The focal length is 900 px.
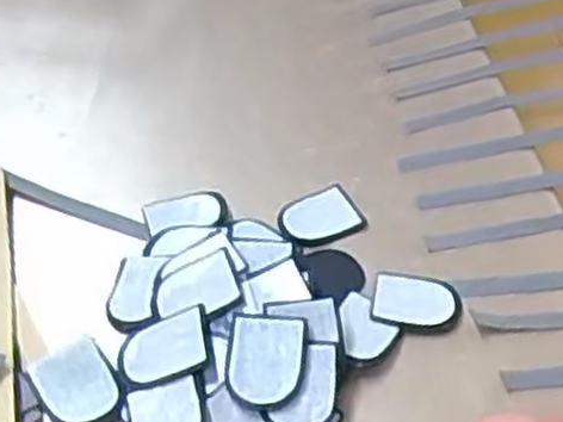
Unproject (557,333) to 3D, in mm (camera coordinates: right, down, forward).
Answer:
(104, 46, 334)

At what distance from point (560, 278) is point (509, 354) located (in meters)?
0.044

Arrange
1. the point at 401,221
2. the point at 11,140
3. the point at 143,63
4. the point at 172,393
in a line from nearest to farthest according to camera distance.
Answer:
the point at 172,393 → the point at 401,221 → the point at 11,140 → the point at 143,63

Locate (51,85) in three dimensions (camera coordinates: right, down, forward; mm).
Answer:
(-112, -62, 455)

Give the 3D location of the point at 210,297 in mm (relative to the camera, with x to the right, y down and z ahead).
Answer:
(-25, 31, 330)

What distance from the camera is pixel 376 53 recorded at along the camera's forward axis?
472mm

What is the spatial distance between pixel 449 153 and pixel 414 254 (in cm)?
6.7

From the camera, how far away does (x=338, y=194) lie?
1.272ft

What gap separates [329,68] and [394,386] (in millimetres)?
194

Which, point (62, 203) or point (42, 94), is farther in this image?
point (42, 94)

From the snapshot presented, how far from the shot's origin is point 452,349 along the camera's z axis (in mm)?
331

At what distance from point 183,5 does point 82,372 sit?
24.8 centimetres

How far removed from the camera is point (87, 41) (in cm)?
48.4

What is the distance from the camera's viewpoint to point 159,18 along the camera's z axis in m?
0.496

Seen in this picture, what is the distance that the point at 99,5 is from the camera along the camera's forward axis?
1.685 ft

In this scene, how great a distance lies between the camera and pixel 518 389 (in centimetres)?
31.8

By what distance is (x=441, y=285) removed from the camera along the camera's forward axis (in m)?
0.350

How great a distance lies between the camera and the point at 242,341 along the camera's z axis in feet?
1.035

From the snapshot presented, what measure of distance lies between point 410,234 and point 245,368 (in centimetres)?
10.2

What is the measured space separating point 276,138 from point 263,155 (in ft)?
0.043

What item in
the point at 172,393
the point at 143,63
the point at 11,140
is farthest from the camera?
the point at 143,63

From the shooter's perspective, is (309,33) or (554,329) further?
(309,33)

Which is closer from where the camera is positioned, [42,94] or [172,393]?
[172,393]
